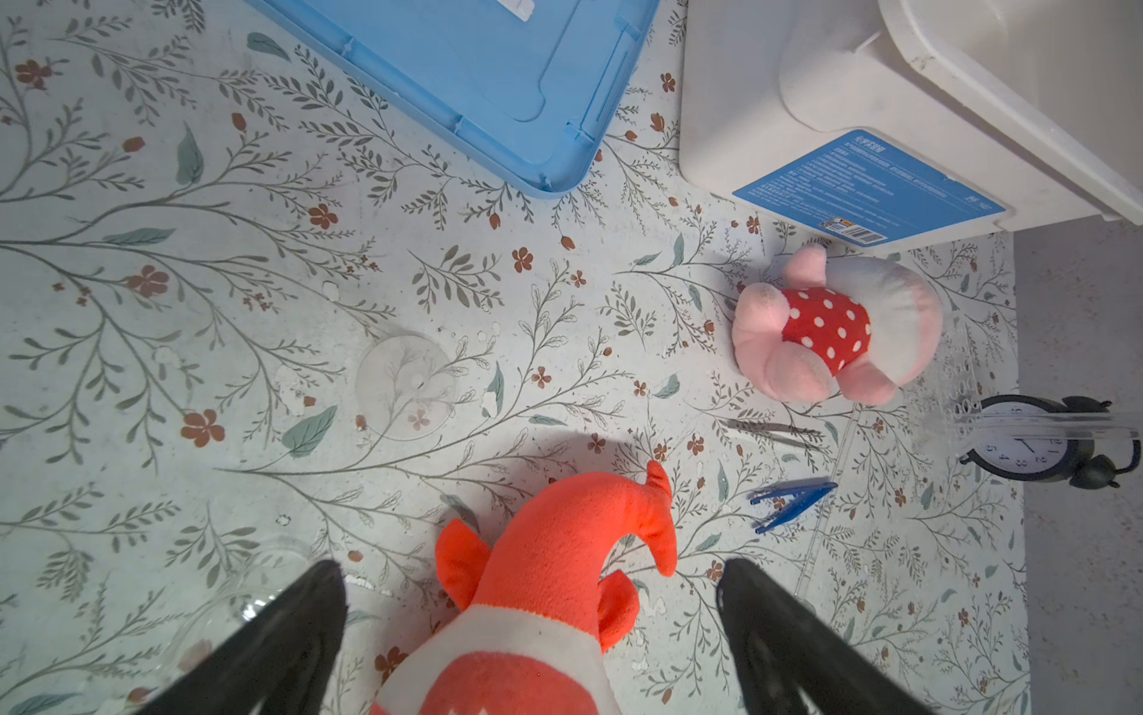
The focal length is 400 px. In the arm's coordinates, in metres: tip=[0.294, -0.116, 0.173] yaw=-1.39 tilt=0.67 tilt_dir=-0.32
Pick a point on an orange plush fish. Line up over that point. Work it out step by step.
Orange plush fish: pixel (518, 653)
Spot straight below the gripper: (437, 470)
Gap right in the picture: about 0.028 m
Gap up in the picture: about -0.068 m
Picture right, in the arm's axes = (cos(yaw), sin(yaw)) = (cos(-1.39), sin(-1.39)) = (0.180, -0.984)
Picture up, in the arm's axes = (-sin(yaw), cos(yaw)) = (0.984, 0.180)
Move = gap right * picture right + gap up * picture up = 0.028 * (0.180, -0.984) + (-0.068) * (0.984, 0.180) = (-0.062, -0.040) m
Goal = tip + move = (0.294, -0.116) + (-0.062, -0.040) = (0.232, -0.156) m
Length of the move = sqrt((-0.062)^2 + (-0.040)^2) = 0.074 m
Lined up to begin with (within 0.02 m)? 0.074 >= 0.02, so no
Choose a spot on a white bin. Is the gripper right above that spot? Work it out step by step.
White bin: pixel (902, 123)
Spot straight below the gripper: (437, 470)
Gap right in the picture: about 0.250 m
Gap up in the picture: about 0.193 m
Picture right, in the arm's axes = (cos(yaw), sin(yaw)) = (cos(-1.39), sin(-1.39)) = (0.180, -0.984)
Picture up, in the arm's axes = (-sin(yaw), cos(yaw)) = (0.984, 0.180)
Move = gap right * picture right + gap up * picture up = 0.250 * (0.180, -0.984) + 0.193 * (0.984, 0.180) = (0.235, -0.211) m
Goal = tip + move = (0.294, -0.116) + (0.235, -0.211) = (0.529, -0.327) m
Length of the move = sqrt(0.235^2 + (-0.211)^2) = 0.316 m
Lined up (within 0.02 m)? 0.316 >= 0.02, so no
